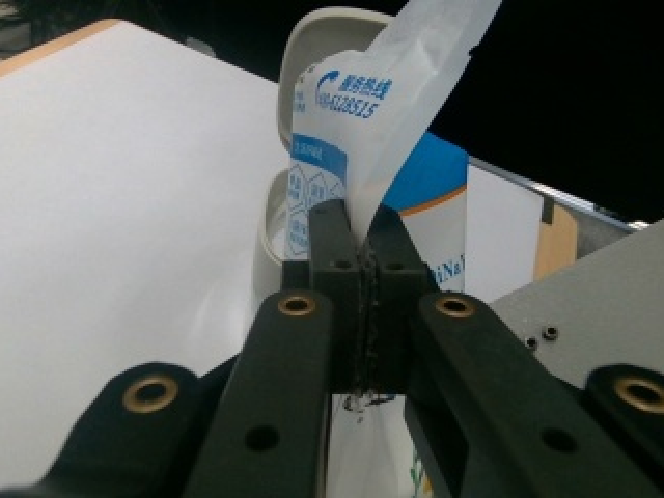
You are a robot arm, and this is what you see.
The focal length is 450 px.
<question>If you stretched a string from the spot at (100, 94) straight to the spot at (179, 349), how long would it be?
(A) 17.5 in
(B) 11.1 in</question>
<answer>(B)</answer>
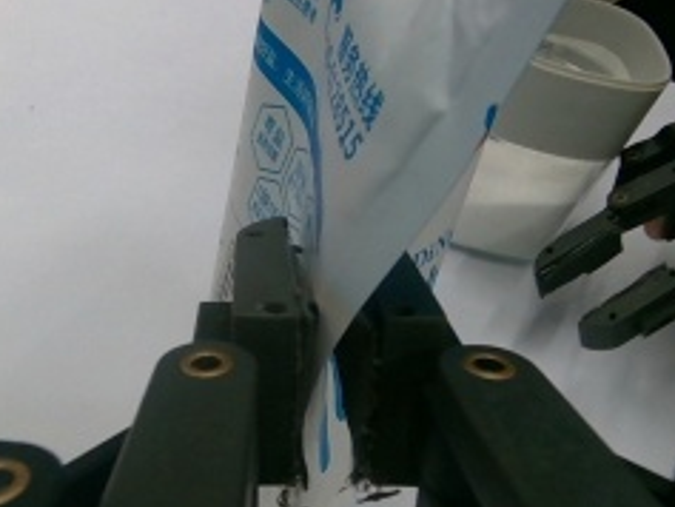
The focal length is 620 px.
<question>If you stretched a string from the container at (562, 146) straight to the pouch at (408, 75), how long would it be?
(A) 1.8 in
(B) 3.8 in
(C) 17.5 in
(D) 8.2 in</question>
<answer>(D)</answer>
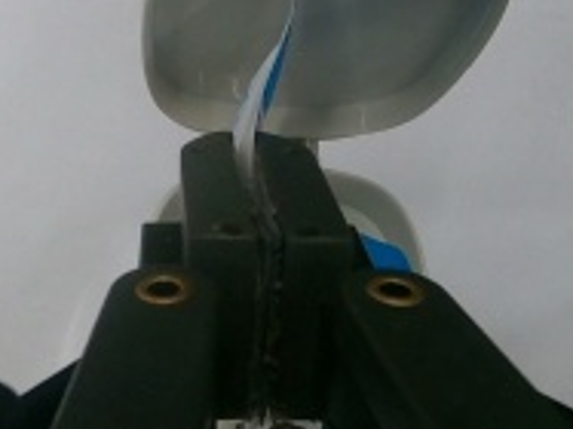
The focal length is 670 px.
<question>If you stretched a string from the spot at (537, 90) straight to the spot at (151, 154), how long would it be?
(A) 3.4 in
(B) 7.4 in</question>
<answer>(B)</answer>
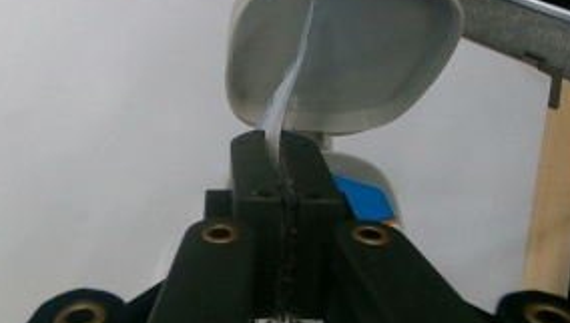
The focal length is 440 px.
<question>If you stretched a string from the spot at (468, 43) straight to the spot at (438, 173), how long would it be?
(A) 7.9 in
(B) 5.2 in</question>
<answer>(B)</answer>
